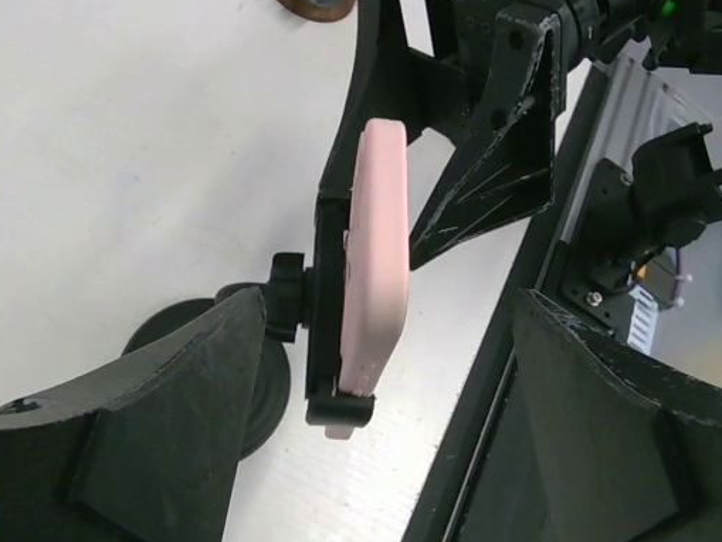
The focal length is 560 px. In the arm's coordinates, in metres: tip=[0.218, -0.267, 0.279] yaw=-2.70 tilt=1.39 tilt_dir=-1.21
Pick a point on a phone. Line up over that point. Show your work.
Phone: pixel (376, 302)
Going straight down, the gripper lands at: (387, 301)
Error right in the picture ≈ -0.004 m
Error up in the picture ≈ -0.002 m
Picture right, in the arm's axes = (cos(yaw), sin(yaw)) = (cos(-2.70), sin(-2.70)) = (-0.904, -0.427)
Picture up, in the arm's axes = (-sin(yaw), cos(yaw)) = (0.427, -0.904)
Move = error right · picture right + error up · picture up = -0.004 · (-0.904, -0.427) + (-0.002) · (0.427, -0.904) = (0.003, 0.004) m
Target = tip + move = (0.218, -0.267) + (0.003, 0.004) = (0.221, -0.263) m
Length of the move = √(0.003² + 0.004²) = 0.005 m
Lined up before the move (within 0.02 m)? 0.005 < 0.02, so yes
